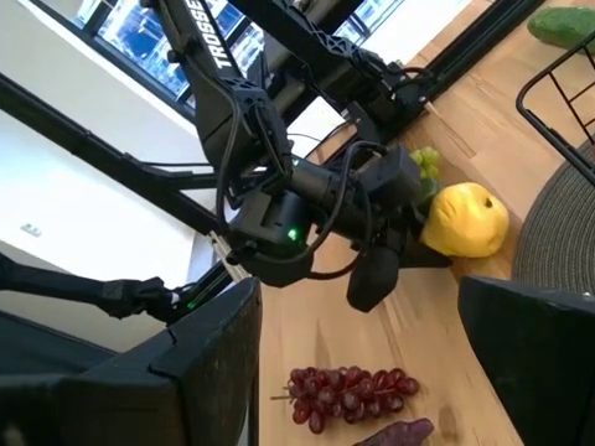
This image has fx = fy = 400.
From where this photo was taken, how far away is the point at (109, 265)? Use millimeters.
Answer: It's about 3022 mm away.
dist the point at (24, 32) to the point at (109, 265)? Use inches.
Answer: Roughly 70.1 in in a straight line.
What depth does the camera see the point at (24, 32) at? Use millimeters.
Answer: The camera is 3007 mm from the point at (24, 32).
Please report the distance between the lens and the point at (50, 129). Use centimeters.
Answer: It's roughly 60.9 cm from the lens.
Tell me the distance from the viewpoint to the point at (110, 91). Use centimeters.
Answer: 328.8 cm.
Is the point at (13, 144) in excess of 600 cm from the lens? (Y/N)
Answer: N
